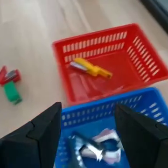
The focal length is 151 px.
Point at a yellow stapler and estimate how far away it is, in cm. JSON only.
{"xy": [90, 68], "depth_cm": 26.8}
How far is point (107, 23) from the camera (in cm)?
34.1
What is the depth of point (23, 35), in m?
0.33
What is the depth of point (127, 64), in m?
0.29
